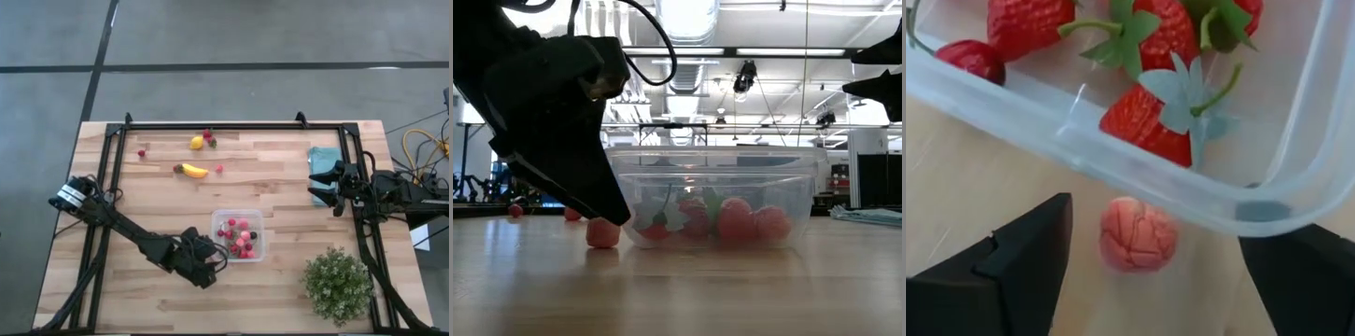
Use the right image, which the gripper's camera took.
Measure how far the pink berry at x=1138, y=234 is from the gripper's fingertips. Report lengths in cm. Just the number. 1.0
